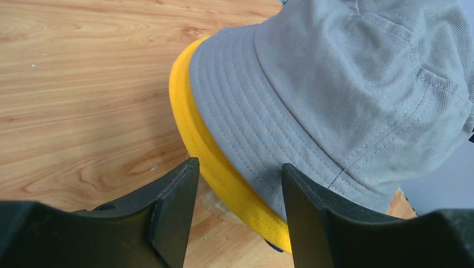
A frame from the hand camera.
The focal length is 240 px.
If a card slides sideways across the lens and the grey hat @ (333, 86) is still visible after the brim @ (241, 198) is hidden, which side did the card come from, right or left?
left
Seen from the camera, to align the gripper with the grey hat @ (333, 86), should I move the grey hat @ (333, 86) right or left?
left
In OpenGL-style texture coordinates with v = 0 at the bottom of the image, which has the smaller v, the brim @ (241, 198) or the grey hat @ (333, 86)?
the brim
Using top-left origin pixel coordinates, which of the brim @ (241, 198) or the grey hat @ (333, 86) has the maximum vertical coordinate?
the brim
